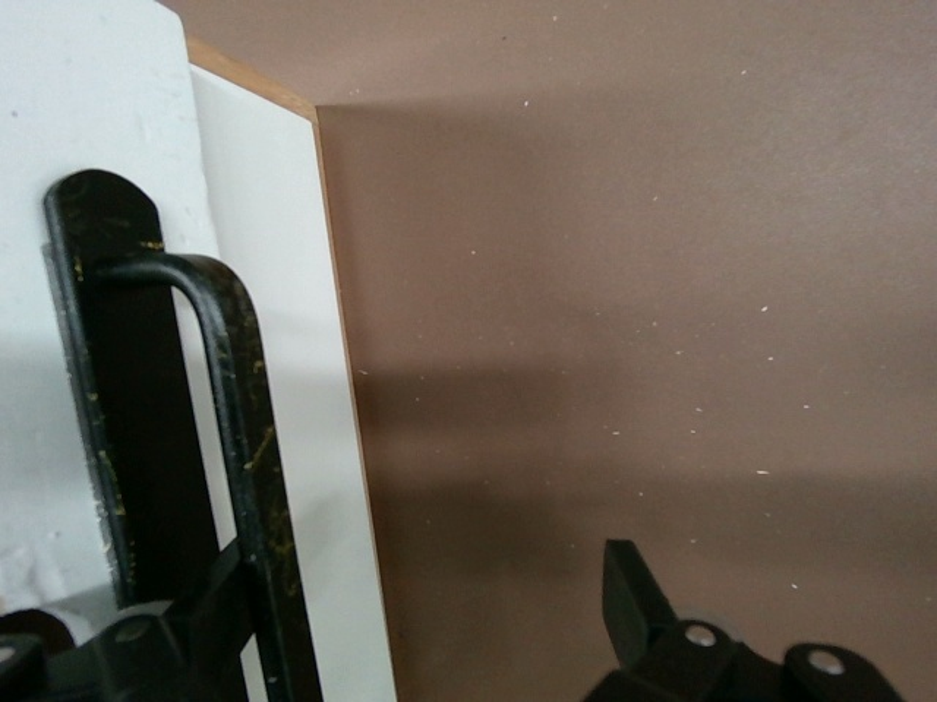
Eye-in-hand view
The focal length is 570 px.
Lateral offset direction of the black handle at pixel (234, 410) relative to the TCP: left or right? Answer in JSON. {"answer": "left"}
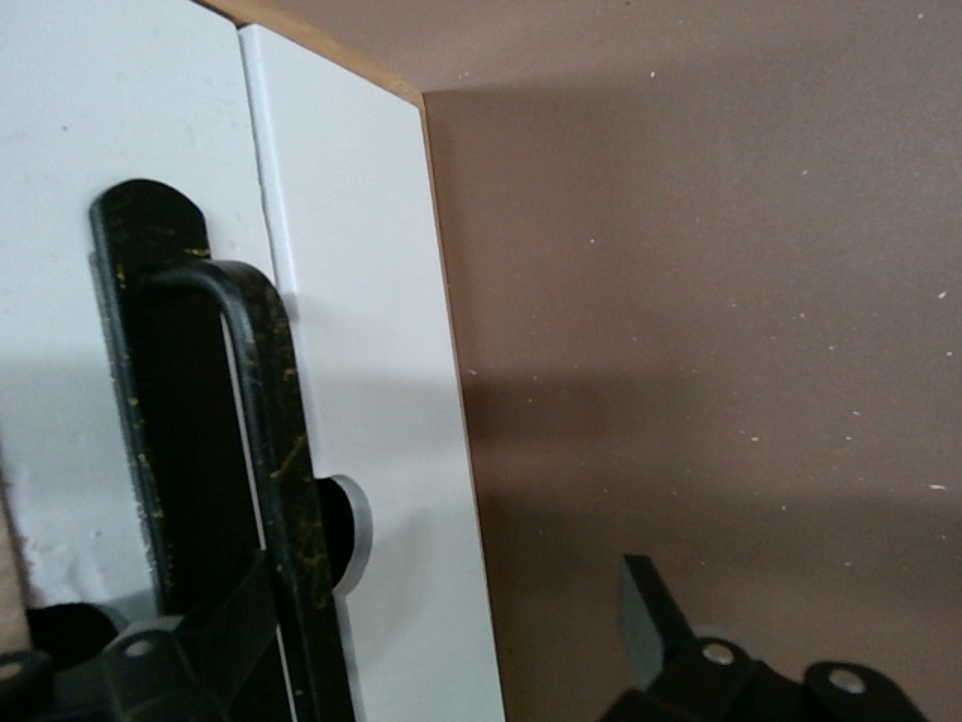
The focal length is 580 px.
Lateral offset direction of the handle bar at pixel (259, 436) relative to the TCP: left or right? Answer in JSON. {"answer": "left"}
